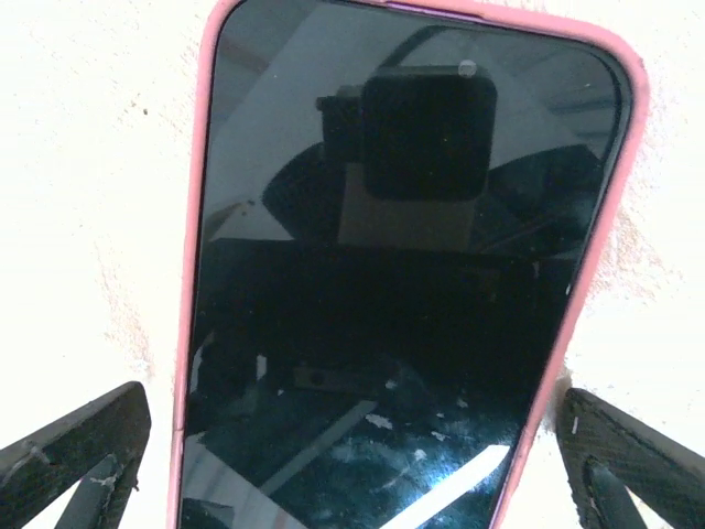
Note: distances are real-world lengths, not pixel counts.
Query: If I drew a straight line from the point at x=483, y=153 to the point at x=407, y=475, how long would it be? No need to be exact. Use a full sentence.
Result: From the point at x=483, y=153 to the point at x=407, y=475 it is 3 inches.
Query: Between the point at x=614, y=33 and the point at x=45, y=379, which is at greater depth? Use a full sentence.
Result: Of the point at x=614, y=33 and the point at x=45, y=379, the camera is farther from the point at x=45, y=379.
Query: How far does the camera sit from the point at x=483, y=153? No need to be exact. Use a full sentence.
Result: The camera is separated from the point at x=483, y=153 by 3 inches.
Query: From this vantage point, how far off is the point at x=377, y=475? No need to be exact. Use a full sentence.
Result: The distance from the camera to the point at x=377, y=475 is 4 inches.
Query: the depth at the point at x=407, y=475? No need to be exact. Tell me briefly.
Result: The camera depth at the point at x=407, y=475 is 4 inches.
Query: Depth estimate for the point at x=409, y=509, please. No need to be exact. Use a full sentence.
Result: Seen from the camera, the point at x=409, y=509 lies at a depth of 4 inches.
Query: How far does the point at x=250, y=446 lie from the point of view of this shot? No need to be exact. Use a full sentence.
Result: From the look of it, the point at x=250, y=446 is 4 inches from the camera.
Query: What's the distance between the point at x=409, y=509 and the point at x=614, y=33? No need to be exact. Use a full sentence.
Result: The distance of the point at x=409, y=509 from the point at x=614, y=33 is about 4 inches.
